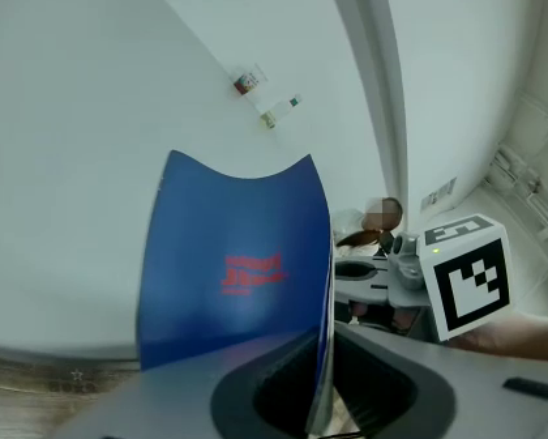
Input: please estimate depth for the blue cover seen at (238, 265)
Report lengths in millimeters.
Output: 146 millimeters.
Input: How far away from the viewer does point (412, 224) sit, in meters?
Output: 2.310 meters.
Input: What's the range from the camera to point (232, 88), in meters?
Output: 0.713 meters.
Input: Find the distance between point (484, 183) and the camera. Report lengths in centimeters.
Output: 201.9 centimeters.
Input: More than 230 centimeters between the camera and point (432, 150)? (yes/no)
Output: No.
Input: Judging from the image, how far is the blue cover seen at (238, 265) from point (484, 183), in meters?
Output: 3.883 meters.
